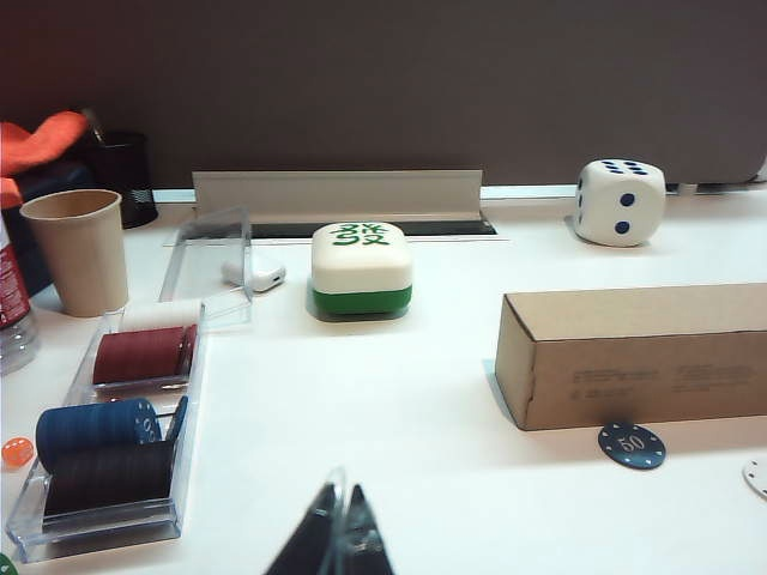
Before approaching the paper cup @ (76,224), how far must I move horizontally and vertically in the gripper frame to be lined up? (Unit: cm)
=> Left by 24.3 centimetres and down by 8.4 centimetres.
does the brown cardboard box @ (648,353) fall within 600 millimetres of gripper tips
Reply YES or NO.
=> YES.
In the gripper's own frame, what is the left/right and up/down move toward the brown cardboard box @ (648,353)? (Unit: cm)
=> Right by 16.1 centimetres and down by 11.5 centimetres.
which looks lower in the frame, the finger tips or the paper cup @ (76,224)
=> The finger tips.
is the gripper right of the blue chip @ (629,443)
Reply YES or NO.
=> NO.
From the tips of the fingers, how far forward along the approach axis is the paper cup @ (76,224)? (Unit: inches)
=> About 13.1 inches.
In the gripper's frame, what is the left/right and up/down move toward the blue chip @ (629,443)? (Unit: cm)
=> Right by 15.2 centimetres and down by 16.5 centimetres.
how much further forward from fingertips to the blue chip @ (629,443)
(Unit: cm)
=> About 18.3 centimetres.
